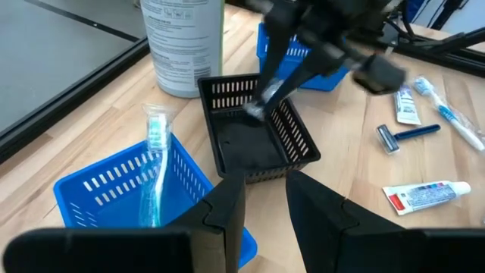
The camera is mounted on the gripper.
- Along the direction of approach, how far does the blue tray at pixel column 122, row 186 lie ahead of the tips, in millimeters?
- 130mm
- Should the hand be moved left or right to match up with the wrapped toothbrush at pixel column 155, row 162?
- left
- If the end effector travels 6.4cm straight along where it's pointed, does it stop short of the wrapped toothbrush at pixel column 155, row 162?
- yes
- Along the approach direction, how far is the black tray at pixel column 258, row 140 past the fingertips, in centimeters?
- 21.7cm
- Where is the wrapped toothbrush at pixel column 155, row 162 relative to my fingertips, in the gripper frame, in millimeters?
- left by 95mm, then down by 45mm, then forward by 115mm
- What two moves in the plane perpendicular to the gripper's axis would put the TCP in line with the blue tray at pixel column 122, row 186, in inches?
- left by 5.5in, then down by 3.2in
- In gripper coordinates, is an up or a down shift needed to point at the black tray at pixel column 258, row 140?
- down
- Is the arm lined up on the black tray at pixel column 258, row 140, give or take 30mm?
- no
